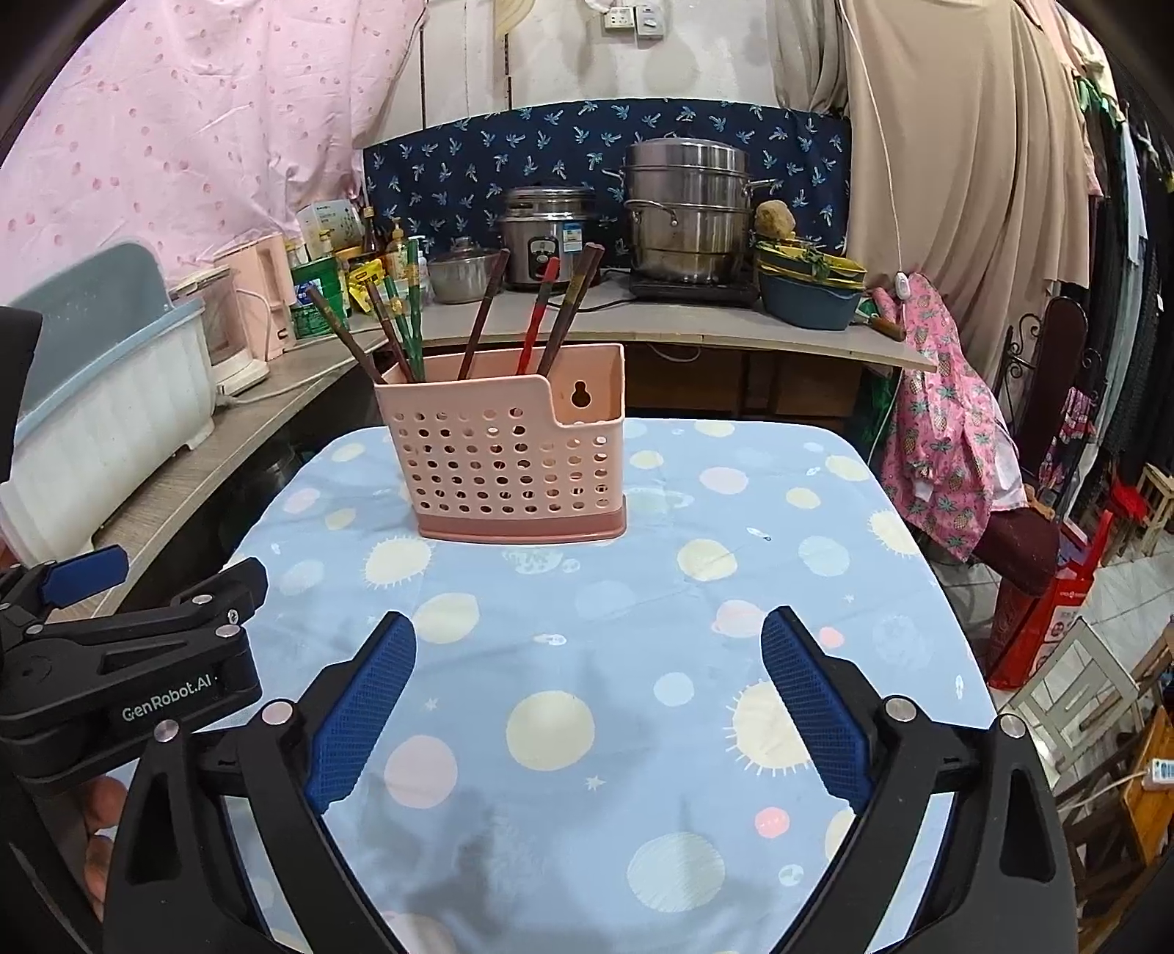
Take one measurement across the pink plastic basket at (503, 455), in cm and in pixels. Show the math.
True size ≈ 15.8 cm
Edge pixels: (497, 350), (510, 542)
Size in the image = √((510 - 497)² + (542 - 350)²) = 192 px
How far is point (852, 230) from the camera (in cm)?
90.8
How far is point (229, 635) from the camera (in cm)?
8.1
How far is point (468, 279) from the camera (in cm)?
94.3
